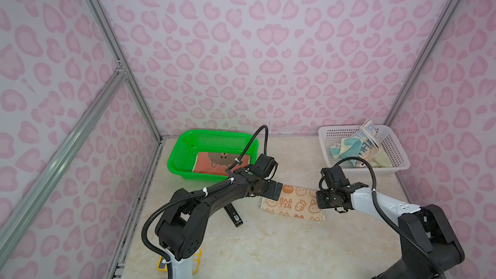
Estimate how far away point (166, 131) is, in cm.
125.1
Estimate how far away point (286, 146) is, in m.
1.194
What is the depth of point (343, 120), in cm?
119.7
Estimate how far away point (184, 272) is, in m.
0.581
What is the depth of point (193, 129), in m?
1.224
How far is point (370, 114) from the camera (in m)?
1.173
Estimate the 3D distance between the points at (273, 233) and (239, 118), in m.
0.587
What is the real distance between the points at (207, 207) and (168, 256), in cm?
15.8
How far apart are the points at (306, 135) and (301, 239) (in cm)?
56.4
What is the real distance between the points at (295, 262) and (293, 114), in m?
0.676
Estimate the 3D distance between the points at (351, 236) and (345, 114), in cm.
58.8
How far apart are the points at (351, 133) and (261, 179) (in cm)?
65.2
